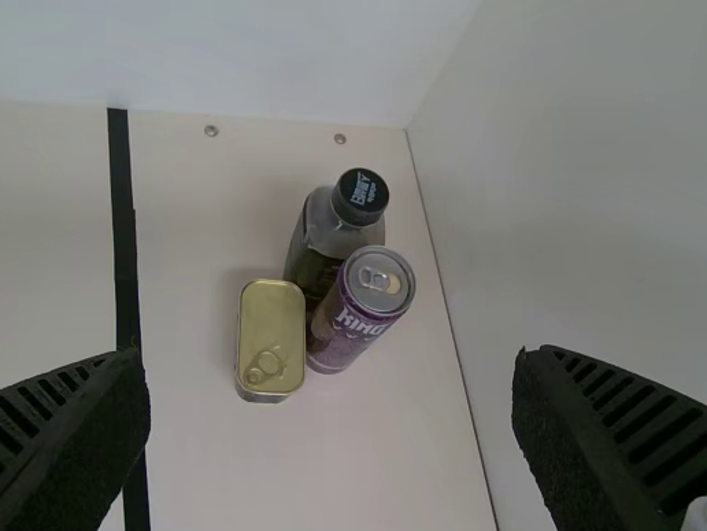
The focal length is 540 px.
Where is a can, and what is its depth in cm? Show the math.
Position in the image: (370, 295)
Opposite edges: (332, 288), (380, 335)
Span in pixels = sqrt((380 - 332)^2 + (335 - 288)^2) = 67 px
Actual span: about 5.1 cm
Distance from the camera = focal length * actual span / span in pixels = 540 * 5.1 / 67 = 41.1 cm
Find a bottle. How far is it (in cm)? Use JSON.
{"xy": [343, 213], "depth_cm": 38.9}
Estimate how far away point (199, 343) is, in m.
0.477
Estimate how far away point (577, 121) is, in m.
0.396
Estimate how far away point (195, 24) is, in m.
0.461
